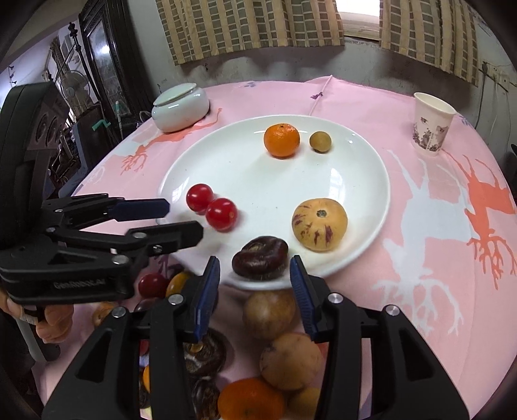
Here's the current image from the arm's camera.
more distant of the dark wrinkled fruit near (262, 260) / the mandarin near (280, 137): the mandarin
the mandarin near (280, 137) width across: 46 millimeters
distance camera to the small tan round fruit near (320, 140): 233 millimeters
